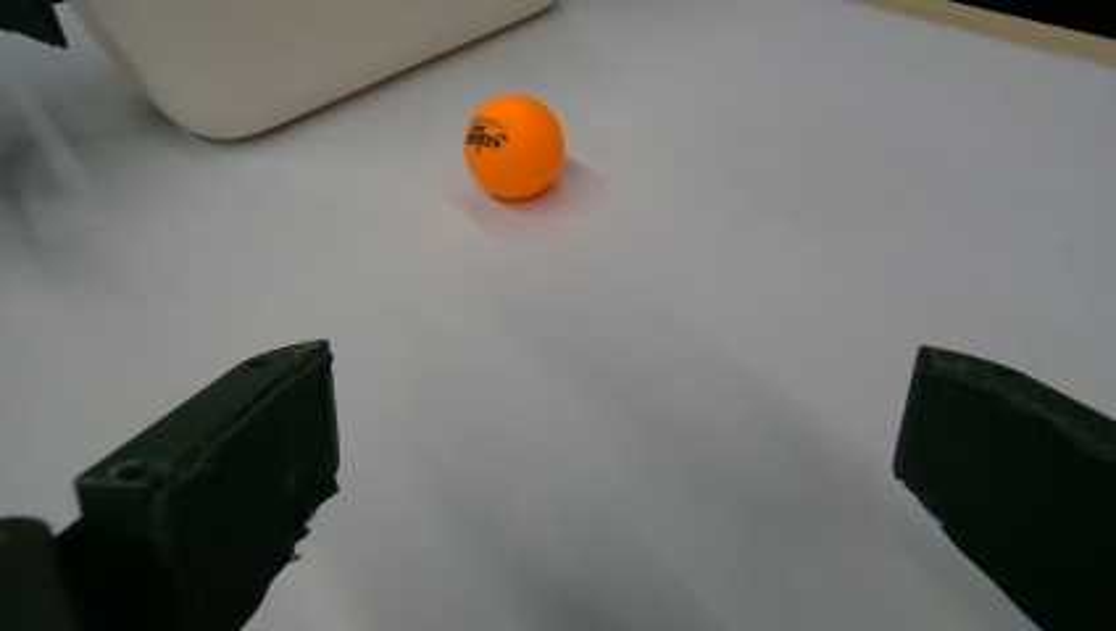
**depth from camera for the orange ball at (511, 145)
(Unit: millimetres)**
212

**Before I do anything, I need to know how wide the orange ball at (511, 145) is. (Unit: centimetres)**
3.8

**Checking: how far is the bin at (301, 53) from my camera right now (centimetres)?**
26.5

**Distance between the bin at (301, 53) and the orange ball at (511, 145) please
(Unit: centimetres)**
13.0

